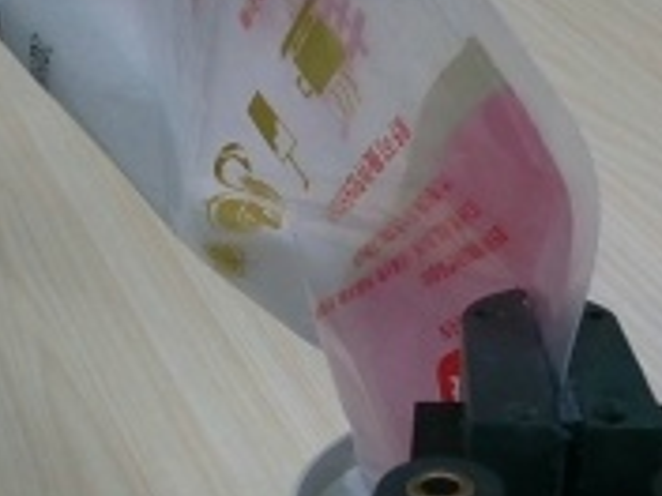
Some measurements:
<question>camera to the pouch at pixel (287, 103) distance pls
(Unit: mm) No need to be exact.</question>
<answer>around 130 millimetres</answer>
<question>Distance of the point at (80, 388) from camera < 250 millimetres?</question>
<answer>no</answer>
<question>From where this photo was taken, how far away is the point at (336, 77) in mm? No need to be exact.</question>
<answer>around 117 millimetres</answer>
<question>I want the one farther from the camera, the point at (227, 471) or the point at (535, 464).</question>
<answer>the point at (227, 471)</answer>
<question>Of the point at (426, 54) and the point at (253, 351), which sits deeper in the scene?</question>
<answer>the point at (253, 351)</answer>
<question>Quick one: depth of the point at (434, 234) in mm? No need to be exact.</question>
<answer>around 121 millimetres</answer>
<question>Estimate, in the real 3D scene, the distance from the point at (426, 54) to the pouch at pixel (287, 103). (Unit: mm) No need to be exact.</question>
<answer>around 36 millimetres</answer>
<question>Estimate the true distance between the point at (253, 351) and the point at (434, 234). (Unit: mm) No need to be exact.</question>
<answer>around 236 millimetres</answer>
